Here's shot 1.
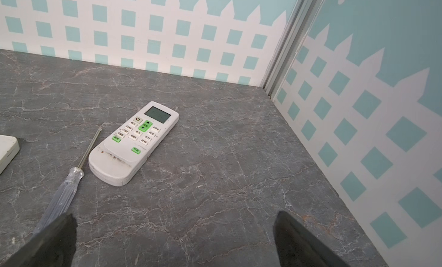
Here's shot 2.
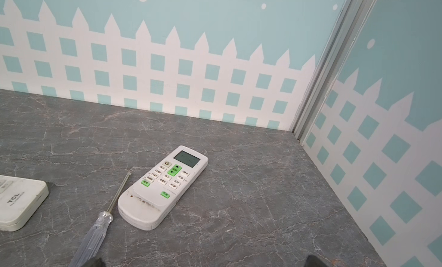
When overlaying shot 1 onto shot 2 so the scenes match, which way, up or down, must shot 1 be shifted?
down
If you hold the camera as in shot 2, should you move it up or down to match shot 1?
down
